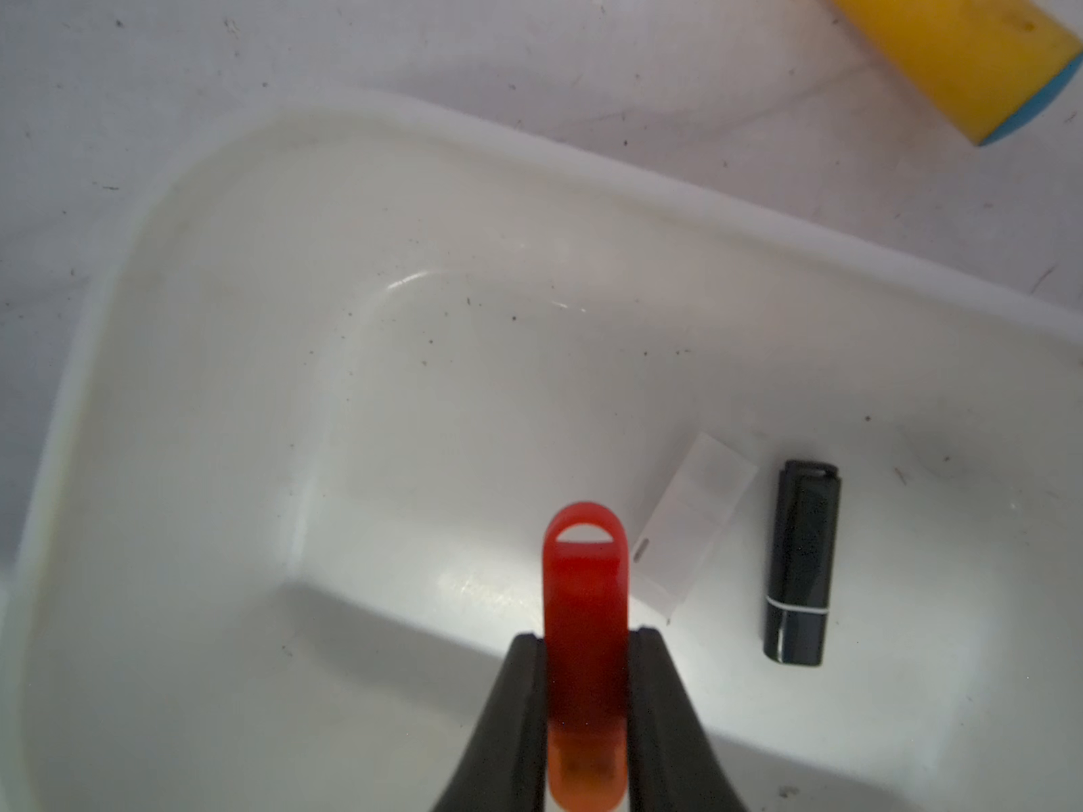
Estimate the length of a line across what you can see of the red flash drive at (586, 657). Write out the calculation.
Real size: about 1.5 cm
Edges: (547, 657), (625, 657)
Apparent size = 625 - 547 = 78 px
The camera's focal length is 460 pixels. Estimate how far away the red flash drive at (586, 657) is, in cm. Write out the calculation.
Distance = focal length * real size / apparent size = 460 * 1.5 / 78 = 8.8 cm
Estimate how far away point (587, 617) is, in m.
0.085
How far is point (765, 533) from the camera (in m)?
0.145
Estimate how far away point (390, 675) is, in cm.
15.0
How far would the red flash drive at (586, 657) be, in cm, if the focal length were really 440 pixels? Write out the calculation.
Distance = focal length * real size / apparent size = 440 * 1.5 / 78 = 8.5 cm
